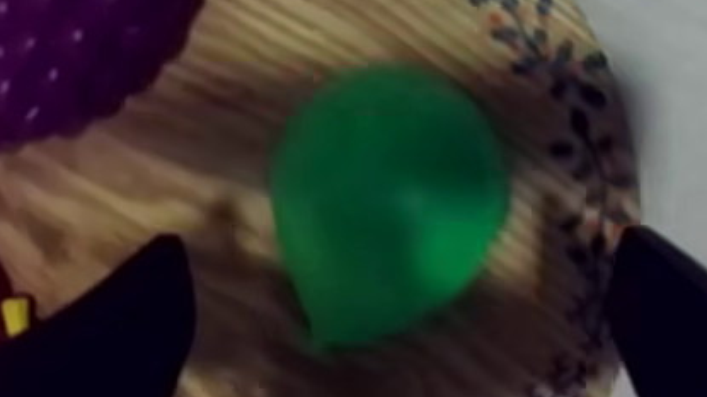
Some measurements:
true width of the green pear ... 7 centimetres
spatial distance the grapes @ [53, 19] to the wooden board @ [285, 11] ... 8 centimetres
